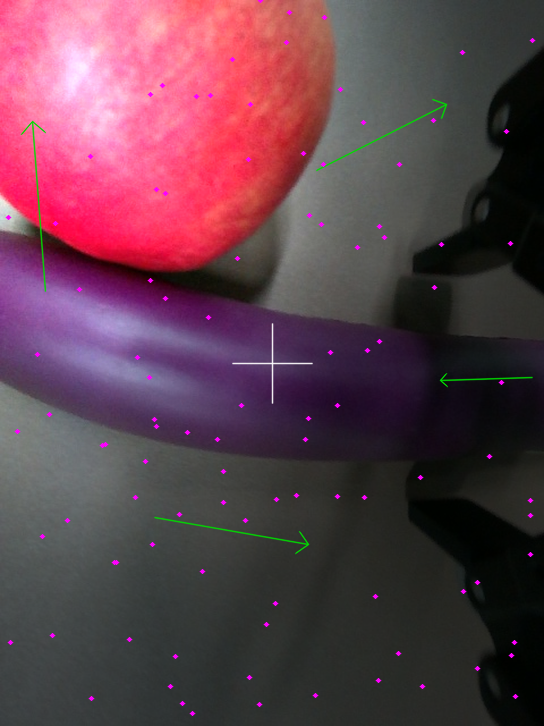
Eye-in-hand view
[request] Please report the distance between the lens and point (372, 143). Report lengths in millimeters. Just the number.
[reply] 146
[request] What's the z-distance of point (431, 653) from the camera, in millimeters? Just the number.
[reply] 150
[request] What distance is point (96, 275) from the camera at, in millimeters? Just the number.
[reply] 97
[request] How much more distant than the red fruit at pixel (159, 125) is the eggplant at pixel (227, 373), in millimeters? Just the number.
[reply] 21
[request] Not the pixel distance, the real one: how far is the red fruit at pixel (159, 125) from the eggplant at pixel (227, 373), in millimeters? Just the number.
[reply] 49
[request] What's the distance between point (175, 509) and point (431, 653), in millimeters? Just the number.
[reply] 103
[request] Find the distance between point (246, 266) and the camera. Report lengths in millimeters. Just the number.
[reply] 136
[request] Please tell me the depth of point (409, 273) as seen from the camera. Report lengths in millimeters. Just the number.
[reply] 148
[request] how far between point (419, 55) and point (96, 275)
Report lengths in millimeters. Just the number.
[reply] 135
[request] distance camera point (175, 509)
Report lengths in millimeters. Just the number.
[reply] 131
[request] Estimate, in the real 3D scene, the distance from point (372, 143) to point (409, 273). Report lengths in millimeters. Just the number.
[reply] 45
